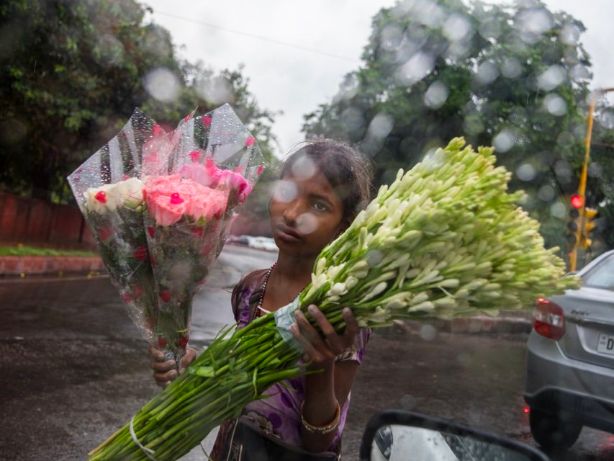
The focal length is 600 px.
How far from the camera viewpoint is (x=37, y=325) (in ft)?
22.1

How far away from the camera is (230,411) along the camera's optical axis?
1381 millimetres

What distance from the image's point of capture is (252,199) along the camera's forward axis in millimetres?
2046

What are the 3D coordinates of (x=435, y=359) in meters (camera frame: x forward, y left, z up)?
(8.04, -1.72, -1.71)

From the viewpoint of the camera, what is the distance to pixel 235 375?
135 cm

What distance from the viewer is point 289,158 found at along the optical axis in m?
1.95

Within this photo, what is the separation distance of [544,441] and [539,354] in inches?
30.6

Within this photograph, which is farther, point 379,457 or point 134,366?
point 134,366

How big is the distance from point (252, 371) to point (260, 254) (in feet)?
107

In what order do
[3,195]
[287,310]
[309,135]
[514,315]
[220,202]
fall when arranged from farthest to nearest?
[309,135] → [3,195] → [514,315] → [220,202] → [287,310]

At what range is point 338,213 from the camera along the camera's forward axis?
1.77 metres

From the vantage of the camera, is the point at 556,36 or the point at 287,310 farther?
the point at 556,36

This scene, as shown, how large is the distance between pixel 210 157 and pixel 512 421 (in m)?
4.77

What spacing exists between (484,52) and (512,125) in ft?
8.30

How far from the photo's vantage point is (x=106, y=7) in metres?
12.6

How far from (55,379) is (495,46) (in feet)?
51.9

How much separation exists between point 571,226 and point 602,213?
47.8ft

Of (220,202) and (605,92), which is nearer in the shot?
(220,202)

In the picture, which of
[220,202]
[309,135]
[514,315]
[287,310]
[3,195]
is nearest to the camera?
[287,310]

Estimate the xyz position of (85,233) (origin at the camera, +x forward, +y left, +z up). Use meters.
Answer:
(20.68, 7.64, -0.11)

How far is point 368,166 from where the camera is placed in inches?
77.3

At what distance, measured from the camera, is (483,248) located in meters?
1.17

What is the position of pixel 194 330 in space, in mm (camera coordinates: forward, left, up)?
(7435, 1390, -1242)
